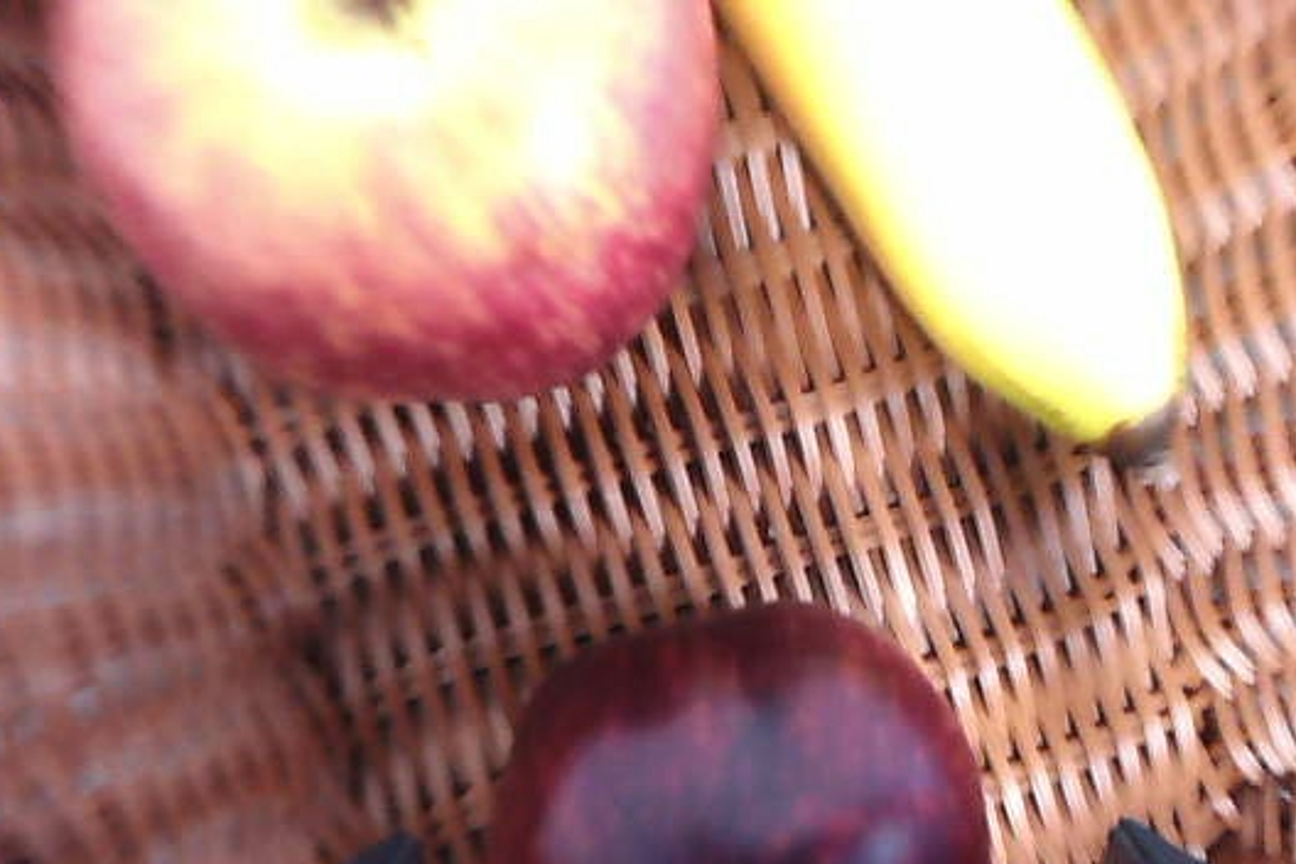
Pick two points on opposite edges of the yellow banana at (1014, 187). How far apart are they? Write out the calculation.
Actual span ≈ 3.6 cm
Opposite edges: (882, 266), (1129, 119)
Span in the image = √((1129 − 882)² + (266 − 119)²) = 287 px
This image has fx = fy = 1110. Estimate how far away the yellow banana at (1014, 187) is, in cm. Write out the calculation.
Distance = focal length × actual span ÷ span in the image = 1110 × 3.6 ÷ 287 = 13.9 cm
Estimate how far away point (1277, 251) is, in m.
0.15
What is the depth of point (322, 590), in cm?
16.9
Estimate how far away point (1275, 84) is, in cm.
14.3
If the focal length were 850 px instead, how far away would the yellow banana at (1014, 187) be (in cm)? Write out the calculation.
Distance = focal length × actual span ÷ span in the image = 850 × 3.6 ÷ 287 = 10.7 cm
